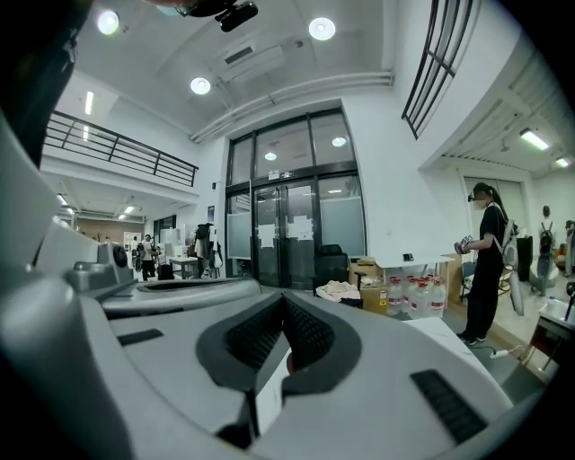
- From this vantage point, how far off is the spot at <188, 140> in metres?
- about 3.57m
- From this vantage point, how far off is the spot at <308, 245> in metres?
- about 2.94m
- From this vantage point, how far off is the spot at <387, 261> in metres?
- about 1.84m
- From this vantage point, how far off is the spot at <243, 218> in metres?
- about 3.62m
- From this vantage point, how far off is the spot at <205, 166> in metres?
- about 3.85m
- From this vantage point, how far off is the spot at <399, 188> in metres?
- about 2.05m
